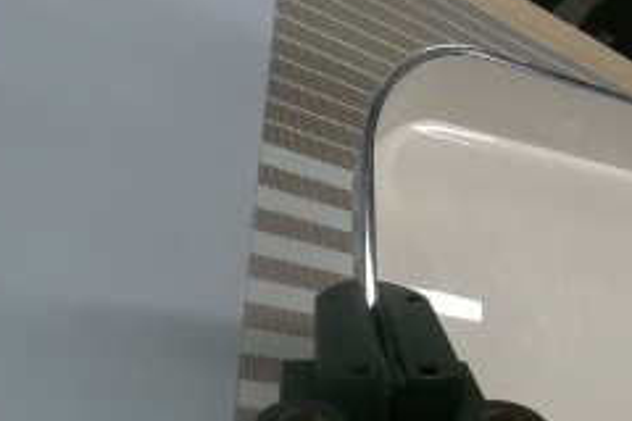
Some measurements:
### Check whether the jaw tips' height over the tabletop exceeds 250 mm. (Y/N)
N

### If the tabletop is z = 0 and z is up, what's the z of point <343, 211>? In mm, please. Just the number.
0

